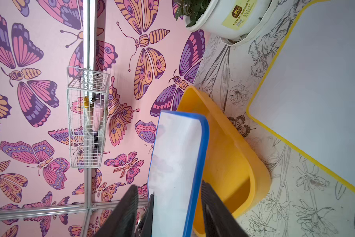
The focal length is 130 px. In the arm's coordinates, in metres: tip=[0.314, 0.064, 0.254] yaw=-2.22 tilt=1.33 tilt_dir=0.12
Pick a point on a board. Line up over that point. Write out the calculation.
Board: pixel (173, 168)
Going straight down, the gripper lands at: (349, 180)
Error right in the picture ≈ -0.071 m
Error up in the picture ≈ 0.013 m
Picture right, in the arm's axes = (cos(yaw), sin(yaw)) = (cos(-2.22), sin(-2.22)) = (-0.605, -0.797)
Picture up, in the arm's axes = (-sin(yaw), cos(yaw)) = (0.797, -0.605)
Move = error right × picture right + error up × picture up = -0.071 × (-0.605, -0.797) + 0.013 × (0.797, -0.605) = (0.053, 0.049) m
New position = tip + move = (0.314, 0.064) + (0.053, 0.049) = (0.367, 0.113) m
Distance to move = √(0.053² + 0.049²) = 0.072 m
Lined up before the move (within 0.02 m)? 0.072 ≥ 0.02, so no
